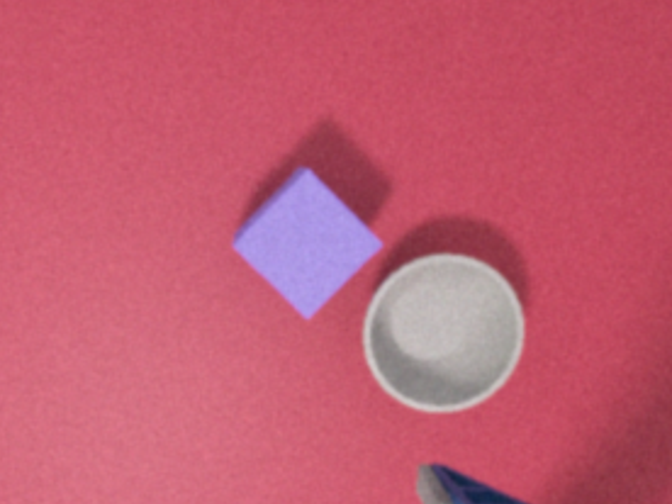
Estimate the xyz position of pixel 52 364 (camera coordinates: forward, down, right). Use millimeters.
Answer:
(443, 62, -158)

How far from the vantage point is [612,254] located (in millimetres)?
472

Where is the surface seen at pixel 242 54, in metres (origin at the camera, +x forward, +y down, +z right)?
(0.435, -0.104, -0.050)

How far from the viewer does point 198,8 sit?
42.9 cm

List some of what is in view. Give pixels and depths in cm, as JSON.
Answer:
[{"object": "block", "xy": [305, 242], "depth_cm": 39.9}, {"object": "bowl", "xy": [444, 332], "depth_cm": 46.3}]

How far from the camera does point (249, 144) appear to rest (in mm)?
441

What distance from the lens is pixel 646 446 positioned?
0.49 m

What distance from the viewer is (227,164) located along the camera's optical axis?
17.36 inches

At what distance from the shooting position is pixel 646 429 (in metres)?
0.49

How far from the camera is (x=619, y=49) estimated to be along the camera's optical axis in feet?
1.50

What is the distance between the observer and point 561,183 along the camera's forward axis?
1.522ft
